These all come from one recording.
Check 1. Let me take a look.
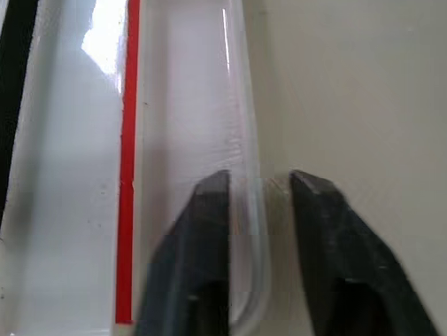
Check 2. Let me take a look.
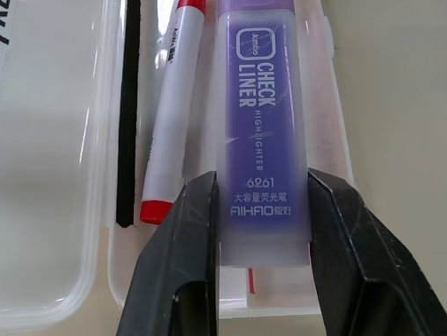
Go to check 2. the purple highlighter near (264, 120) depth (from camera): 9.2 centimetres
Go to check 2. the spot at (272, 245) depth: 8.3 centimetres
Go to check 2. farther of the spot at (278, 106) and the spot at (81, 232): the spot at (81, 232)
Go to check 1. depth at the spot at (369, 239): 7.3 centimetres
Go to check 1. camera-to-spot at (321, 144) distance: 11.0 centimetres
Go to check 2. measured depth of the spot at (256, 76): 9.6 centimetres
